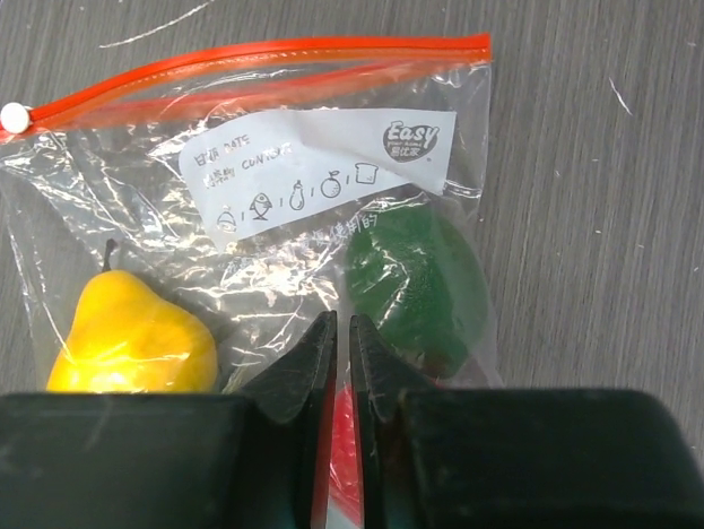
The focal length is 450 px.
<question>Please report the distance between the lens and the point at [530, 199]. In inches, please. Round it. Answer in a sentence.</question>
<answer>The estimated depth of the point at [530, 199] from the camera is 10in.</answer>
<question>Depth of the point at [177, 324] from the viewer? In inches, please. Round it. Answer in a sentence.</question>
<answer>Along the camera's viewing axis, the point at [177, 324] is 8in out.</answer>
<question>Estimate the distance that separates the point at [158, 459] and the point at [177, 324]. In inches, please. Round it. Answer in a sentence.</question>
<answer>From the point at [158, 459] to the point at [177, 324] it is 8in.</answer>
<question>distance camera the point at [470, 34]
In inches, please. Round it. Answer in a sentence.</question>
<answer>From the lens, the point at [470, 34] is about 11in away.</answer>
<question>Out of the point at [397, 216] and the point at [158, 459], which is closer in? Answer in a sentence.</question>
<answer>The nearer to the camera, of the point at [397, 216] and the point at [158, 459], is the point at [158, 459].</answer>
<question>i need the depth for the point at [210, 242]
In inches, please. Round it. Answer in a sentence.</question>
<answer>The camera is separated from the point at [210, 242] by 10in.</answer>
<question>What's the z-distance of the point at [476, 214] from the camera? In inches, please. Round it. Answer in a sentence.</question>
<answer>As far as I can tell, the point at [476, 214] is 10in from the camera.</answer>
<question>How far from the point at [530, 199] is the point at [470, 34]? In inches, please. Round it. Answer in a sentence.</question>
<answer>The direct distance between the point at [470, 34] and the point at [530, 199] works out to 4in.</answer>
